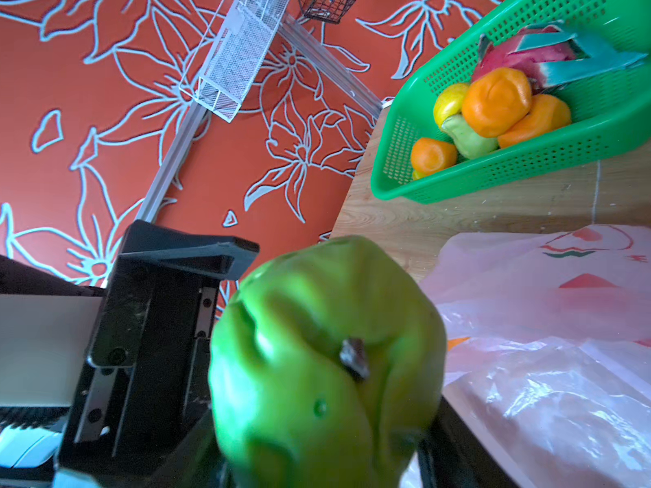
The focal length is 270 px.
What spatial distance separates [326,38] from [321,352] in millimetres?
828

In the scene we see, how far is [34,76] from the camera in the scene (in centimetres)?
51.6

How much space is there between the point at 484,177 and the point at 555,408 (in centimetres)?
25.4

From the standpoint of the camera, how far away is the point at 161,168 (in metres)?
0.610

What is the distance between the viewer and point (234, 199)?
0.696 metres

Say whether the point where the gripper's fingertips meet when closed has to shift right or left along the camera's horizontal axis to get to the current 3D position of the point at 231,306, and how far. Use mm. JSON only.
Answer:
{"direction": "left", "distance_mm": 24}

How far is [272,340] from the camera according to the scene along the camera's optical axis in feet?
0.206

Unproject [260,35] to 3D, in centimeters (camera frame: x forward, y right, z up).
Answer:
(56.3, -13.6, 40.9)

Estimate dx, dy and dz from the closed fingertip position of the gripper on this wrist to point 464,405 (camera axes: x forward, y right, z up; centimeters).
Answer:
(22.5, 16.2, -12.8)

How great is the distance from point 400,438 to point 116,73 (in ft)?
2.546

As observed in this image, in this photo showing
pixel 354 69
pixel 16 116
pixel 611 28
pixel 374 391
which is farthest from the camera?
pixel 354 69

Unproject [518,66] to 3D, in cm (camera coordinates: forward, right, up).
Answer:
(34.6, 25.2, 21.7)

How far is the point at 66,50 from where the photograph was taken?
20.95 inches

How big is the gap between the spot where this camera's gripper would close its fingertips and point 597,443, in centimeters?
28.4

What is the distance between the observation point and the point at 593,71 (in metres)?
0.297

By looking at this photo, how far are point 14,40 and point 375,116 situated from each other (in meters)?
0.809

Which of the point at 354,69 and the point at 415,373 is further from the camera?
the point at 354,69

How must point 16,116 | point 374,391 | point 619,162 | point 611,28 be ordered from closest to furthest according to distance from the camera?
point 374,391, point 619,162, point 611,28, point 16,116

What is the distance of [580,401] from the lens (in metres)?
0.245

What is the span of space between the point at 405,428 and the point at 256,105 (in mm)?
760

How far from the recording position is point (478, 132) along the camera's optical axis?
0.348 metres

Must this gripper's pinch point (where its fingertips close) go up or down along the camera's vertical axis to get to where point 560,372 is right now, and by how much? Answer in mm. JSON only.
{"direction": "down", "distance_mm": 68}

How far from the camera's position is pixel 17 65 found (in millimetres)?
505

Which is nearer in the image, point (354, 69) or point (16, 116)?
point (16, 116)

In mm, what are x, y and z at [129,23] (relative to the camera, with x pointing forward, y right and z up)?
(571, -413, 435)

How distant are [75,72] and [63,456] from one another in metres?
0.696

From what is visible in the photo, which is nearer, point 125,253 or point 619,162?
point 125,253
